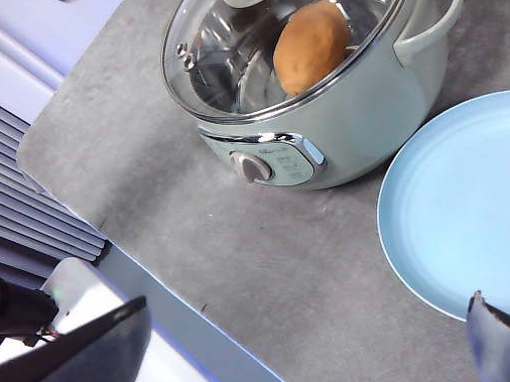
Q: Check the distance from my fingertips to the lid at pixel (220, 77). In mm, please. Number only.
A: 380
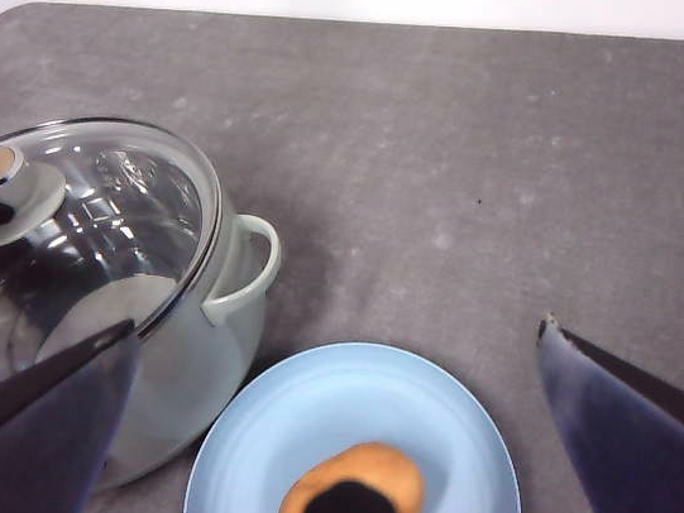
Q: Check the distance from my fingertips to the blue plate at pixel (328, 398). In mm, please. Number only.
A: 286
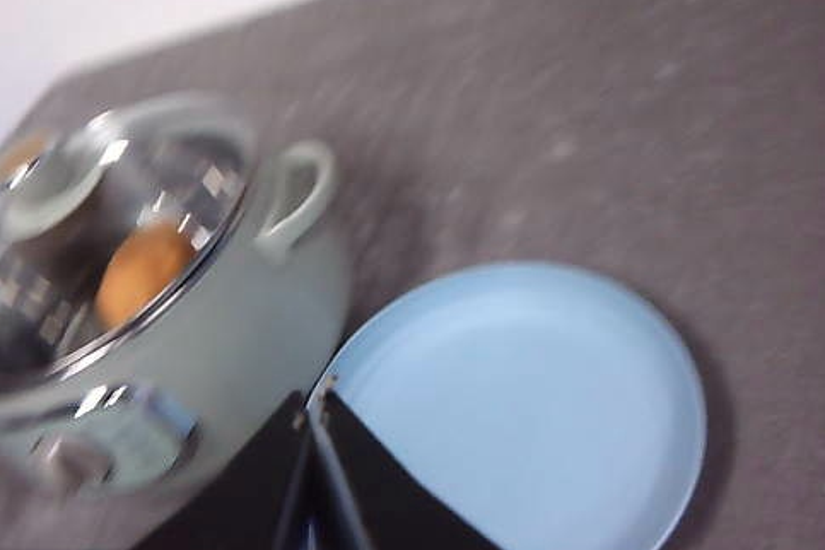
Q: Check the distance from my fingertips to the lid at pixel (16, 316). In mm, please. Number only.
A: 420
